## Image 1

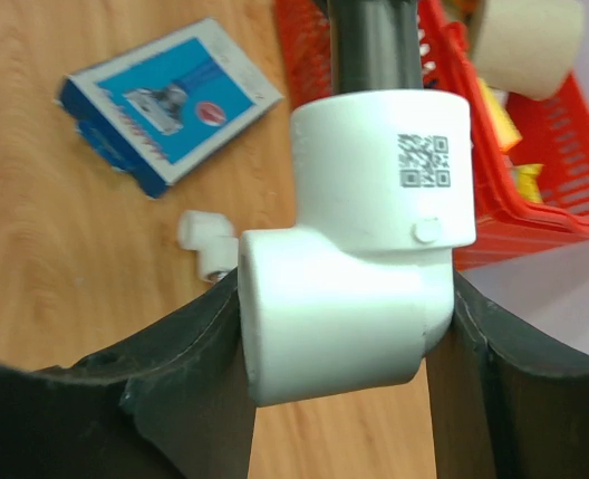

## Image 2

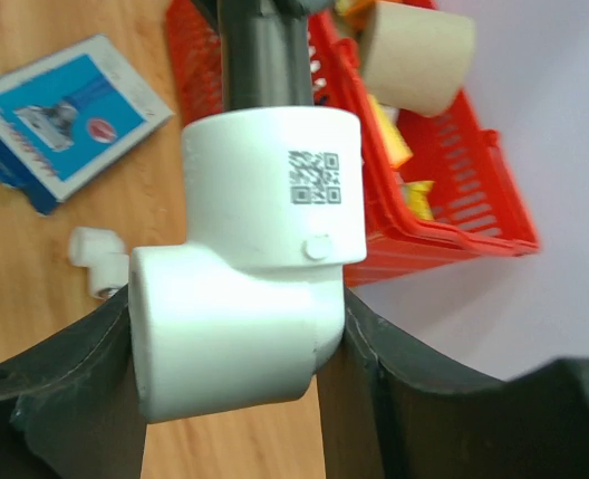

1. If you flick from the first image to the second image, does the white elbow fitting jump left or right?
left
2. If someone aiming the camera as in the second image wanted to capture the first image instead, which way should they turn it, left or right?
left
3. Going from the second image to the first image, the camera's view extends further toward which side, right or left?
left
